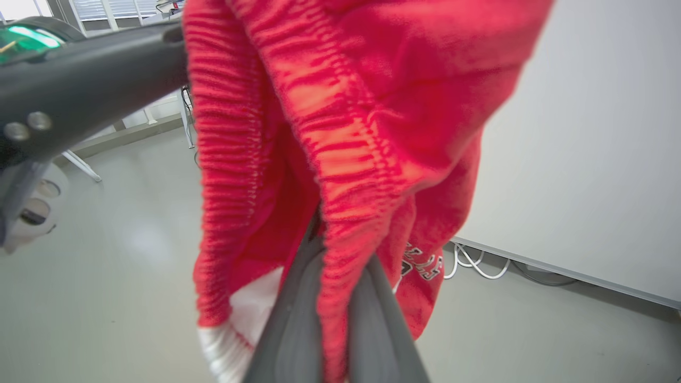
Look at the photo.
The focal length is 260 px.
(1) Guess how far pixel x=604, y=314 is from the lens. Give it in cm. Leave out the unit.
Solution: 55.2
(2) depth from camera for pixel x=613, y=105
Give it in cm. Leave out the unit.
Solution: 41.1
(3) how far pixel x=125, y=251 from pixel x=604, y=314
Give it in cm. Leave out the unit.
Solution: 144.5
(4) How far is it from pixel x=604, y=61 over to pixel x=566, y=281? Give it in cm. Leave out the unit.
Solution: 51.8
